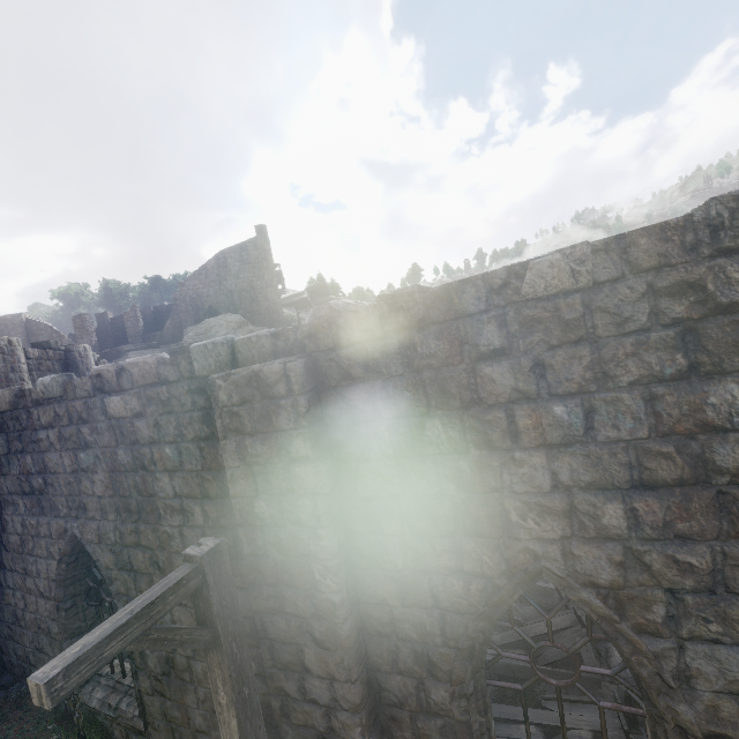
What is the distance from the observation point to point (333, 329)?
3861mm

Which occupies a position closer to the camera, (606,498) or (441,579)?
(606,498)

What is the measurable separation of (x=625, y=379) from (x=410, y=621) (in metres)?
3.28

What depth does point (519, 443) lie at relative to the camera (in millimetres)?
3277

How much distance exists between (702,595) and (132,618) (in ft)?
14.5

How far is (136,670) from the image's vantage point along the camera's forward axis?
241 inches

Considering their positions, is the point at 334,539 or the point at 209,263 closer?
the point at 334,539

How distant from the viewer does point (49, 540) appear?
6.87m

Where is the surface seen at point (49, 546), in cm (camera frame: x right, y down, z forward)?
(-597, 330, 688)

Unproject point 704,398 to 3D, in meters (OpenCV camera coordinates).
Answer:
(2.45, 0.22, 2.70)

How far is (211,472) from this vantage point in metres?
4.96

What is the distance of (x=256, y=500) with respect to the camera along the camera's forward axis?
13.8ft

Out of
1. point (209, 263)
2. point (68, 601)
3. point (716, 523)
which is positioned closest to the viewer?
point (716, 523)

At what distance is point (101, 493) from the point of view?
20.1 ft

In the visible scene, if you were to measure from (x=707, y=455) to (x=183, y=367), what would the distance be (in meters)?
5.42

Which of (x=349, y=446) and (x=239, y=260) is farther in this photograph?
(x=239, y=260)

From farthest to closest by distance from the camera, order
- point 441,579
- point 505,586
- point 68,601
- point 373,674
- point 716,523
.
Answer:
point 68,601, point 373,674, point 441,579, point 505,586, point 716,523

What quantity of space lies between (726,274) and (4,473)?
11310 mm

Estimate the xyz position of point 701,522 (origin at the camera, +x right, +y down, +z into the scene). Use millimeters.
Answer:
(2534, 1168, 2820)

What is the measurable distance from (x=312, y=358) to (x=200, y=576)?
233 centimetres

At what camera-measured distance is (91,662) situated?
2.56 m

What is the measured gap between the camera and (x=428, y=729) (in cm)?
409

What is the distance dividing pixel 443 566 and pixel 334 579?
1.17 meters
